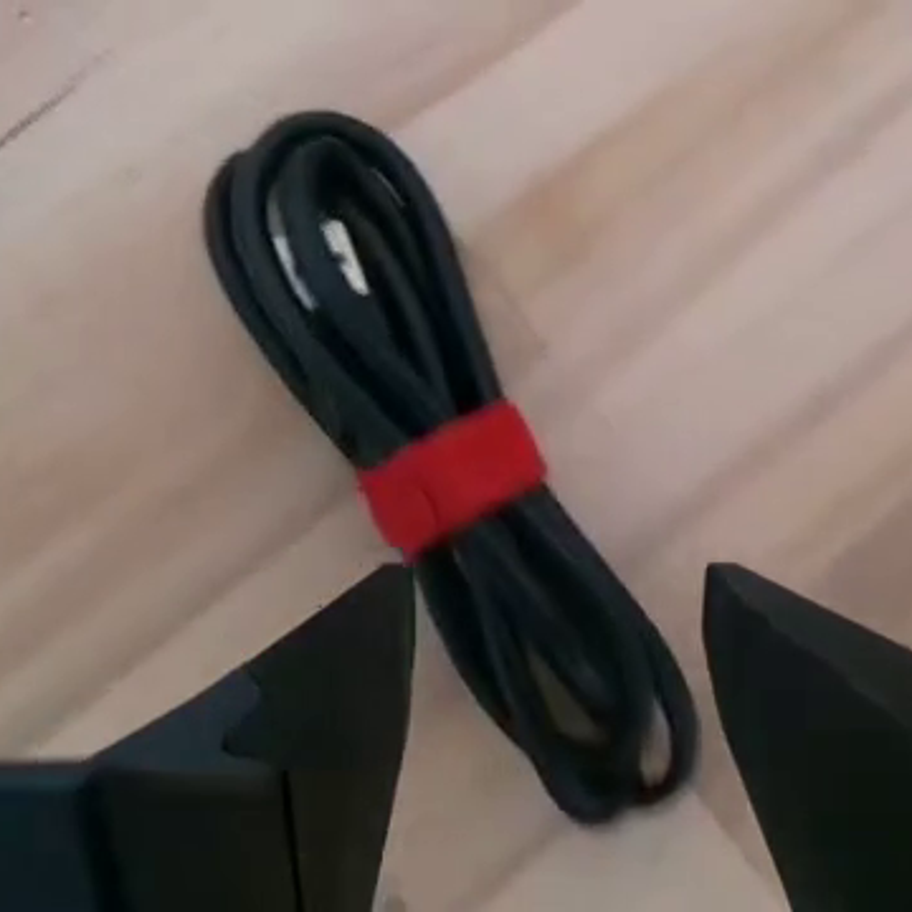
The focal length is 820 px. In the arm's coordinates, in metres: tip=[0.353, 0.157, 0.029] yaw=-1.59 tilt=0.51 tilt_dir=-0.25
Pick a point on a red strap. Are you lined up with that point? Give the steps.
Red strap: pixel (459, 472)
Where the gripper would land: (541, 602)
Gap right in the image ≈ -0.013 m
Gap up in the image ≈ 0.020 m
Image right, in the arm's axes = (cos(yaw), sin(yaw)) = (cos(-1.59), sin(-1.59)) = (-0.019, -1.000)
Image up, in the arm's axes = (-sin(yaw), cos(yaw)) = (1.000, -0.019)
Move = gap right × image right + gap up × image up = -0.013 × (-0.019, -1.000) + 0.020 × (1.000, -0.019) = (0.020, 0.013) m
Goal = tip + move = (0.353, 0.157) + (0.020, 0.013) = (0.373, 0.170) m
Length of the move = √(0.020² + 0.013²) = 0.024 m
Lined up (within 0.02 m)? 0.024 ≥ 0.02, so no
